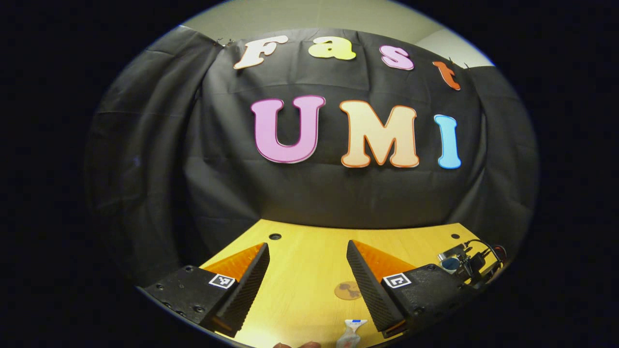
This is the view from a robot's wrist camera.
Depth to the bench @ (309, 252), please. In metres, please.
~0.504 metres
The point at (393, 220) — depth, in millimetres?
~632 millimetres
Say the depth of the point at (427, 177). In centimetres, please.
~56.4 centimetres
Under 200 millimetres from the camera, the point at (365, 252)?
yes
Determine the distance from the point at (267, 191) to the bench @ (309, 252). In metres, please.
~0.347 metres
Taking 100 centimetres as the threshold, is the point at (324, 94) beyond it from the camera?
no
